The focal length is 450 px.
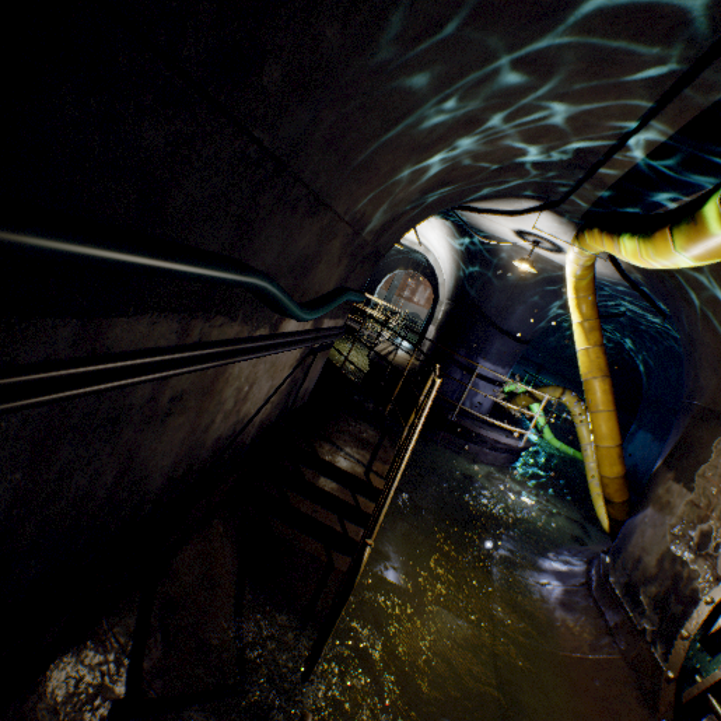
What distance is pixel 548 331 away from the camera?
17.8 m

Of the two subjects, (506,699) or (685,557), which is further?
(685,557)

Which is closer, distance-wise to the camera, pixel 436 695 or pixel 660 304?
pixel 436 695

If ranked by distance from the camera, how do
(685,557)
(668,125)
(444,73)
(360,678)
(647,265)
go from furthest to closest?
(685,557) → (360,678) → (647,265) → (668,125) → (444,73)

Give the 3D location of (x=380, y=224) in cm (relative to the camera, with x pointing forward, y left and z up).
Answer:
(452, -21, 140)

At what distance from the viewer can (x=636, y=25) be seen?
2.20 meters

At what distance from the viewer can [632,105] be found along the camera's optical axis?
2.99m

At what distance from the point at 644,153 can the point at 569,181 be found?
147cm

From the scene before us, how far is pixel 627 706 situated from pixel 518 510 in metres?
4.23

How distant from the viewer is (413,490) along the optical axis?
7.61 m

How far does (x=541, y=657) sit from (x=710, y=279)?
4367mm

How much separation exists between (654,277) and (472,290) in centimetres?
484

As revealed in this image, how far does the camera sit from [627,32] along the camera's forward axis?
2259 mm

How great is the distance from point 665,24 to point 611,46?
29cm

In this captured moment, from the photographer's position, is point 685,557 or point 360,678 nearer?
point 360,678

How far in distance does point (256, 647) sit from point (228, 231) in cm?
295

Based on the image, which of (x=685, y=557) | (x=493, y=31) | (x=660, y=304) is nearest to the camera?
(x=493, y=31)

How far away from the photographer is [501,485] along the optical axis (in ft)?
29.0

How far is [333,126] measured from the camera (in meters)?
2.32

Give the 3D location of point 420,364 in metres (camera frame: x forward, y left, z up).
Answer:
(12.23, -1.67, -0.10)

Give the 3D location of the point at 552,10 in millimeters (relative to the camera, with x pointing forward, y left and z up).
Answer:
(2074, -955, 1745)

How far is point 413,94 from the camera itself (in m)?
2.49

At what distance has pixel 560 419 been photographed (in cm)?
1729
